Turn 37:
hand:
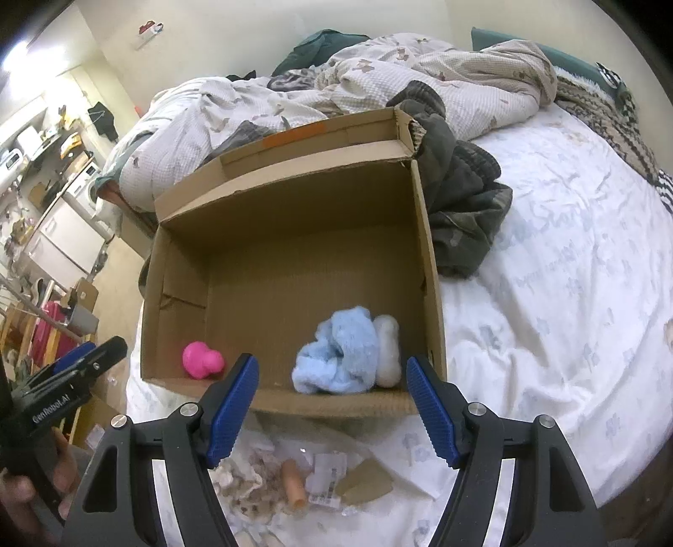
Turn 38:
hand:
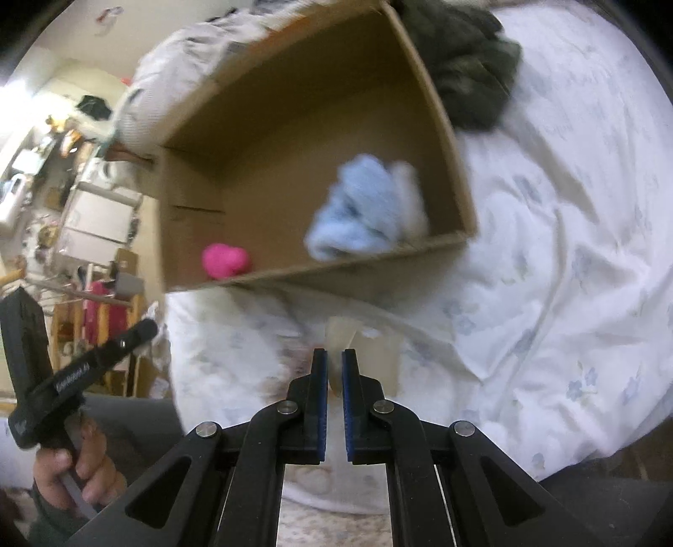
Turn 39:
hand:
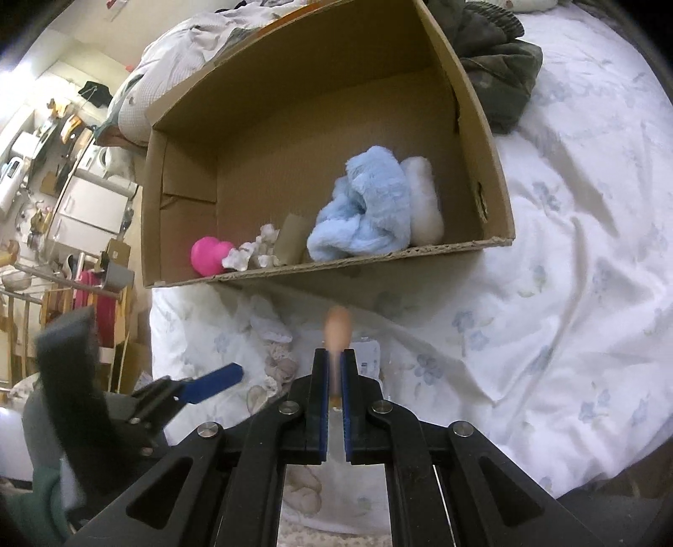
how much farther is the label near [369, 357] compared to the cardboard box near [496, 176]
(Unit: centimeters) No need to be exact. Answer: 10
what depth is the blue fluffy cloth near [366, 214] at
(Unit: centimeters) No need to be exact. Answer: 16
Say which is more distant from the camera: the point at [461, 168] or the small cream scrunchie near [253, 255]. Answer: small cream scrunchie near [253, 255]
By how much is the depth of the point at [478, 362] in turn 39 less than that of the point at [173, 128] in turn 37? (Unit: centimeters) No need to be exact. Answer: 31
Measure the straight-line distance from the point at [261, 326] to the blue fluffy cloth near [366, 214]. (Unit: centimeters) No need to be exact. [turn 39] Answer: 12
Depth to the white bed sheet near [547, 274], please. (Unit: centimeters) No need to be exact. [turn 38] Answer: 15
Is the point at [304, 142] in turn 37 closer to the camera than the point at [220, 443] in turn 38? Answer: No.
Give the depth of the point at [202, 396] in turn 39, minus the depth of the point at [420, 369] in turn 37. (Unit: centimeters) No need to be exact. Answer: 7
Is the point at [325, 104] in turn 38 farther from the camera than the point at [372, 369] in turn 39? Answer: Yes.
